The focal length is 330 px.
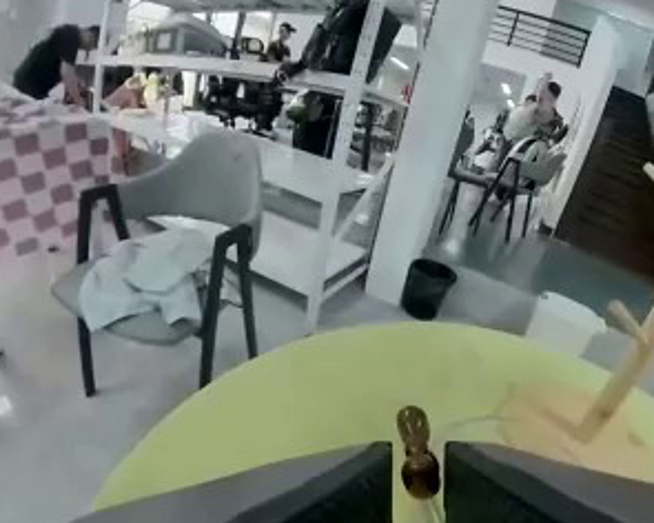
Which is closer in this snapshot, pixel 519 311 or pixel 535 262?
pixel 519 311

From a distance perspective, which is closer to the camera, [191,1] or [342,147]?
[342,147]

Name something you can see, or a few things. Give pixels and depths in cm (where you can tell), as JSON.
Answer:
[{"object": "grey chair", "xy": [216, 185], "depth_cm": 101.8}, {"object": "spoon", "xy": [417, 442]}]

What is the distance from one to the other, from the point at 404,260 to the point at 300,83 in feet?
3.15

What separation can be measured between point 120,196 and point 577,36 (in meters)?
8.27

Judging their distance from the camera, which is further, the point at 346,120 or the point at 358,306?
the point at 358,306

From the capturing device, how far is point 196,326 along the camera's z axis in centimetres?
76.0

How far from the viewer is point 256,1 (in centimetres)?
170.7

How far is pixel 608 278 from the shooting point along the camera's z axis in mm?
2108

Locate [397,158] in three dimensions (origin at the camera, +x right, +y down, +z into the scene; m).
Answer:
(0.321, -0.495, 1.533)

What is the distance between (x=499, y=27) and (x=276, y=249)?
23.930 ft

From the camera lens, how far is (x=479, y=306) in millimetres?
1705

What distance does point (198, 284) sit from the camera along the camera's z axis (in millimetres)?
856

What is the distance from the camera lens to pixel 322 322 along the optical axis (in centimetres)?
159.8

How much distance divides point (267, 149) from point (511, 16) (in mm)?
7047

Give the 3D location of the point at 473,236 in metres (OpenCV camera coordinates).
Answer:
(1.057, -0.199, 2.278)

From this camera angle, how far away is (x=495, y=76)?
5919 millimetres

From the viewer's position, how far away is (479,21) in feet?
3.84
